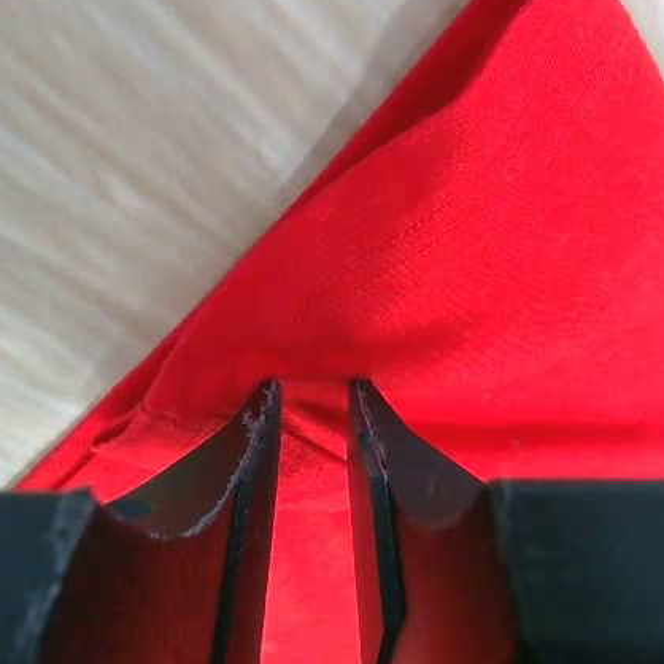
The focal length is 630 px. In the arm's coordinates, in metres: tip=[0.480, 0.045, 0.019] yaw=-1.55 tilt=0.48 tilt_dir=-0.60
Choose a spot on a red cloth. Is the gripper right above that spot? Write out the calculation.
Red cloth: pixel (525, 253)
Where the gripper would land: (312, 381)
Gap right in the image ≈ 0.055 m
Gap up in the image ≈ 0.028 m
Image right, in the arm's axes = (cos(yaw), sin(yaw)) = (cos(-1.55), sin(-1.55)) = (0.021, -1.000)
Image up, in the arm's axes = (-sin(yaw), cos(yaw)) = (1.000, 0.021)
Move = gap right × image right + gap up × image up = 0.055 × (0.021, -1.000) + 0.028 × (1.000, 0.021) = (0.029, -0.054) m
Goal = tip + move = (0.480, 0.045) + (0.029, -0.054) = (0.509, -0.009) m
Distance to move = √(0.029² + (-0.054)²) = 0.061 m
Lined up (within 0.02 m)? 0.061 ≥ 0.02, so no
